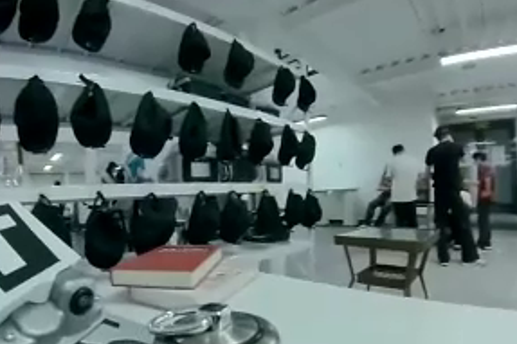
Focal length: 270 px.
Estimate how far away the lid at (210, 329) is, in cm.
10.8
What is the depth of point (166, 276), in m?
0.457
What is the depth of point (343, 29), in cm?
269.6
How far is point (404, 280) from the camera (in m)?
1.607
